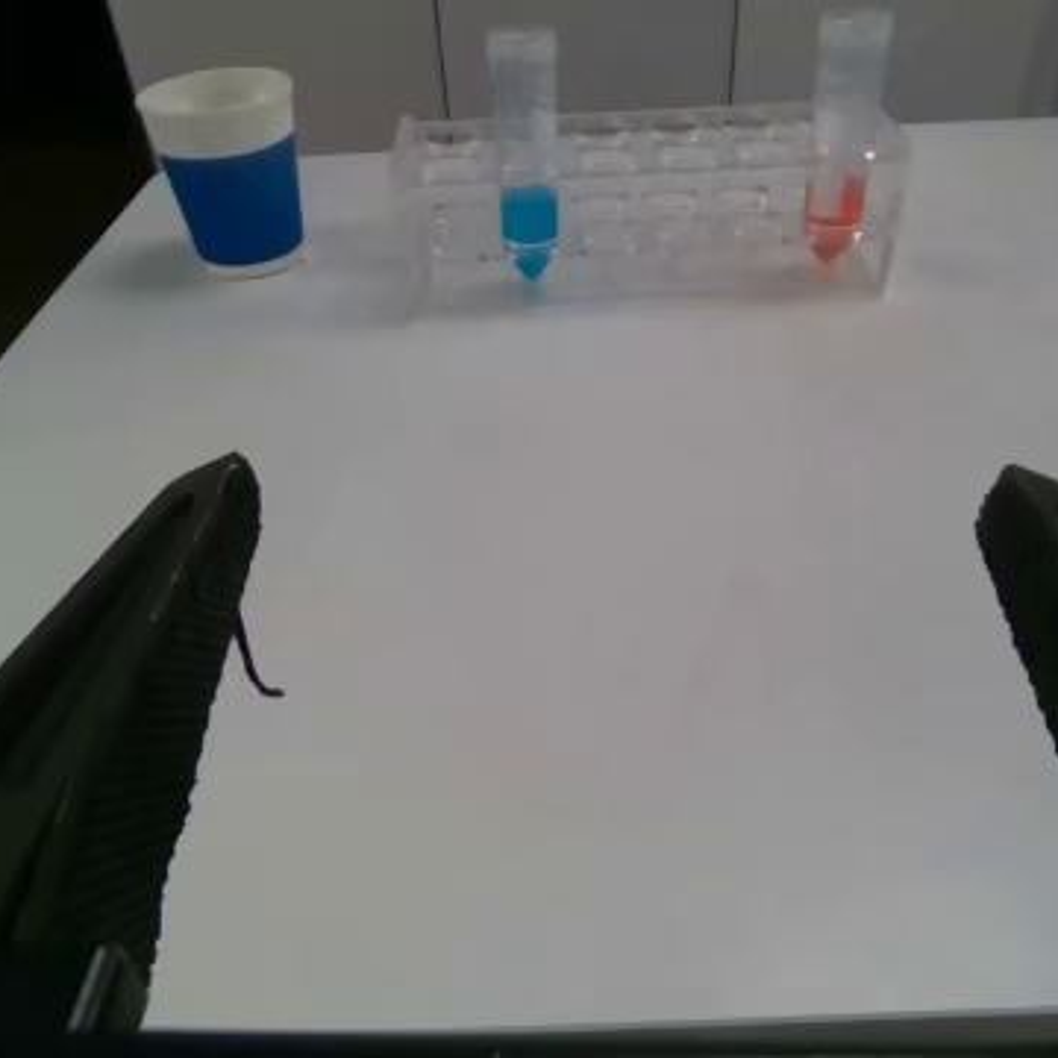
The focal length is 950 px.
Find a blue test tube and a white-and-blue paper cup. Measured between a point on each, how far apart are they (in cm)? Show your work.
Blue test tube: pixel (524, 48), depth ≈ 41.5 cm
White-and-blue paper cup: pixel (216, 113), depth ≈ 45.1 cm
Difference in the image plane ≈ 14.8 cm
Depth difference = 45.1 − 41.5 = 3.6 cm
Total distance = √(difference in the image plane² + depth difference²) = √(14.8² + 3.6²) = 15.2 cm
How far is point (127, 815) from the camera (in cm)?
7.9
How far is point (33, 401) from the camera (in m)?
0.432
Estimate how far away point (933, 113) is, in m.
1.126
